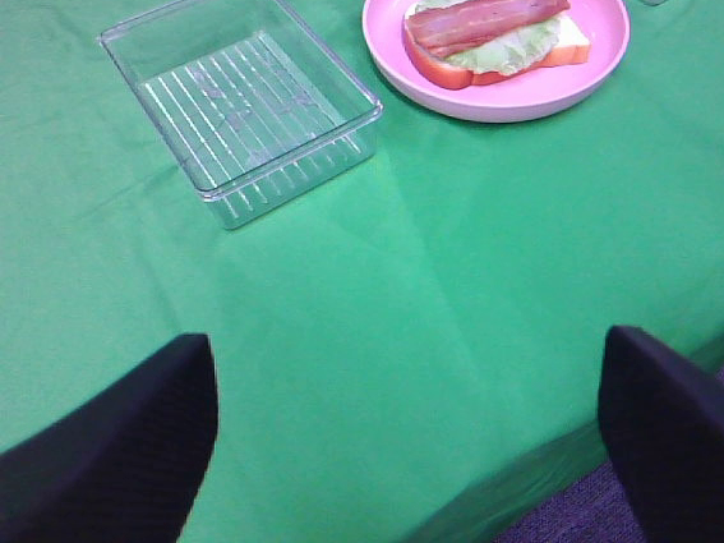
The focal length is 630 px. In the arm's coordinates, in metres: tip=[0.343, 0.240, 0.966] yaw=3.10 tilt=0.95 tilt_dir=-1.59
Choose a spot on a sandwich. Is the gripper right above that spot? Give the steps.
Sandwich: pixel (483, 31)
Where the gripper would land: (406, 534)
Error right in the picture ≈ 0.059 m
Error up in the picture ≈ 0.348 m
Picture right, in the arm's axes = (cos(yaw), sin(yaw)) = (cos(3.10), sin(3.10)) = (-0.999, 0.042)
Picture up, in the arm's axes = (-sin(yaw), cos(yaw)) = (-0.042, -0.999)
Move = error right × picture right + error up × picture up = 0.059 × (-0.999, 0.042) + 0.348 × (-0.042, -0.999) = (-0.074, -0.345) m
New position = tip + move = (0.343, 0.240) + (-0.074, -0.345) = (0.269, -0.105) m
Length of the move = √((-0.074)² + (-0.345)²) = 0.353 m
Lined up (within 0.02 m)? 0.353 ≥ 0.02, so no
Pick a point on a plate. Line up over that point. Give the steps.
Plate: pixel (540, 92)
Where the gripper would land: (406, 534)
Error right in the picture ≈ 0.103 m
Error up in the picture ≈ 0.308 m
Picture right, in the arm's axes = (cos(yaw), sin(yaw)) = (cos(3.10), sin(3.10)) = (-0.999, 0.042)
Picture up, in the arm's axes = (-sin(yaw), cos(yaw)) = (-0.042, -0.999)
Move = error right × picture right + error up × picture up = 0.103 × (-0.999, 0.042) + 0.308 × (-0.042, -0.999) = (-0.116, -0.303) m
New position = tip + move = (0.343, 0.240) + (-0.116, -0.303) = (0.227, -0.063) m
Length of the move = √((-0.116)² + (-0.303)²) = 0.324 m
Lined up to begin with (within 0.02 m)? 0.324 ≥ 0.02, so no
